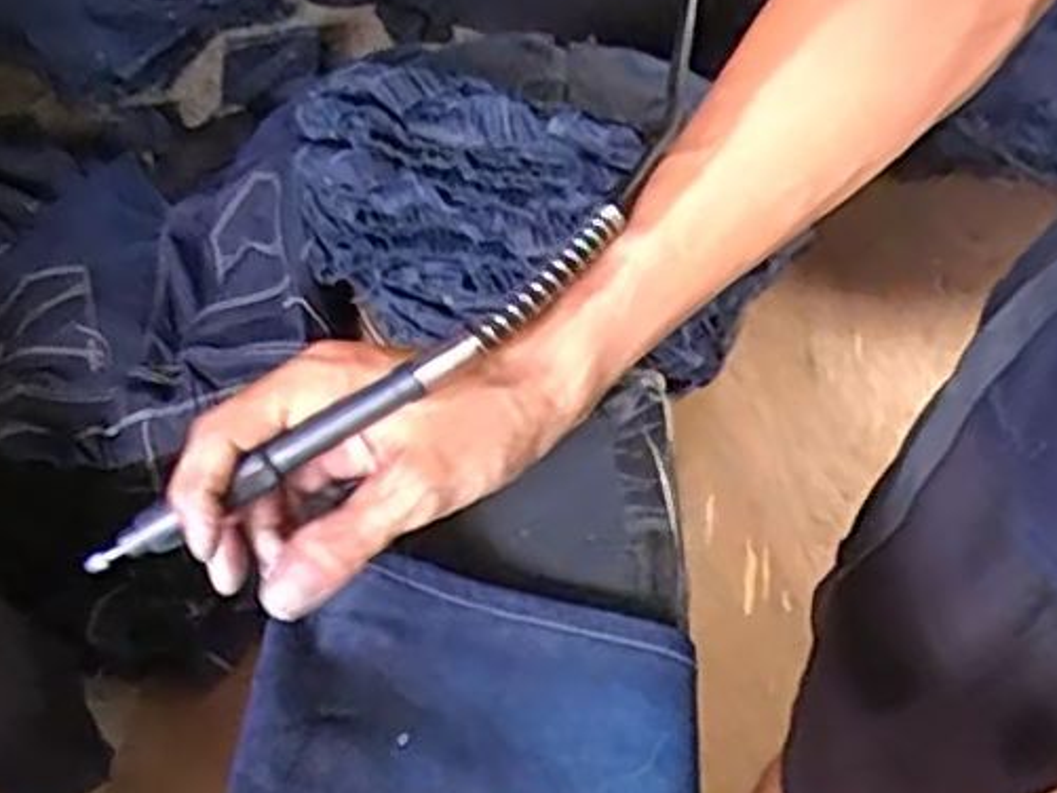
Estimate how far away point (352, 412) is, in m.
0.440
